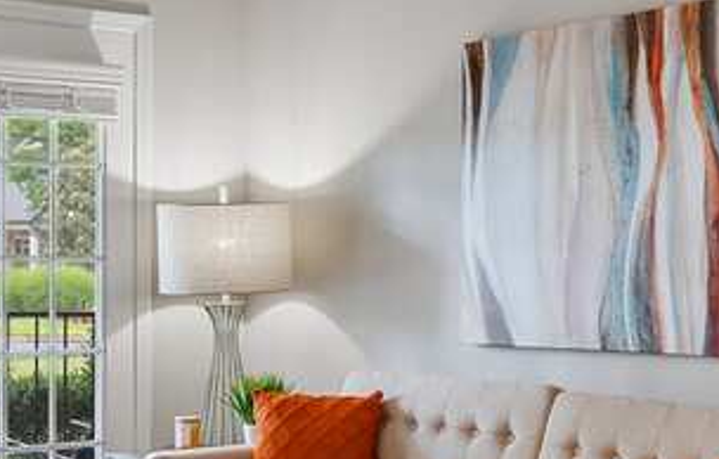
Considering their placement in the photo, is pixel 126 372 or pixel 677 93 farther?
pixel 126 372

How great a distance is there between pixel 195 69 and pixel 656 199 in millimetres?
2071

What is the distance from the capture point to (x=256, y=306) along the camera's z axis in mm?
5618

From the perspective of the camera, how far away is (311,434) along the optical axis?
14.8 feet

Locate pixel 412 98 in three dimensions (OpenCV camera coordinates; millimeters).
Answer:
(168, -418, 4986)

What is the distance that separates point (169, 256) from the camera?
5.16 m

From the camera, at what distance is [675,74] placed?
408cm

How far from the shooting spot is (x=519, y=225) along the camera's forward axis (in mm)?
4523

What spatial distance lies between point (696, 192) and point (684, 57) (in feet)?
1.15

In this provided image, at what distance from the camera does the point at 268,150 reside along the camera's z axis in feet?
18.4

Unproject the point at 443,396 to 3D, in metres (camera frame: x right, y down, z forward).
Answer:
(0.24, 0.48, 4.48)

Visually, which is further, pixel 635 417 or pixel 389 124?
pixel 389 124

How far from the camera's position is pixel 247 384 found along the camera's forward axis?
5106 mm

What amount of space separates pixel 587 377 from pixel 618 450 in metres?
0.45

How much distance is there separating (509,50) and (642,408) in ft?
3.90

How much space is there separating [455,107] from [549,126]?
0.47m

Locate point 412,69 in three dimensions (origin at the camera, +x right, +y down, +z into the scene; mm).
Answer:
(168, -508, 4990)

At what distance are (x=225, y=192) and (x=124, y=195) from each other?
1.20 feet

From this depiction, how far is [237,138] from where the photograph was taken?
18.7 feet

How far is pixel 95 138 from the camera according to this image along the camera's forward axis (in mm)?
5337
